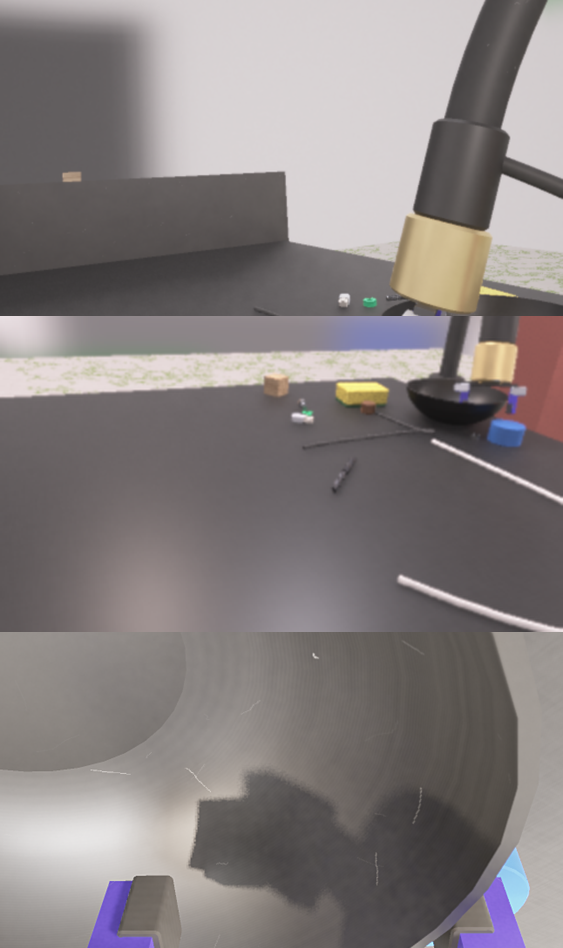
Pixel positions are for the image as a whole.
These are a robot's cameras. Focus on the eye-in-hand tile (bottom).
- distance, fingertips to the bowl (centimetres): 4.4
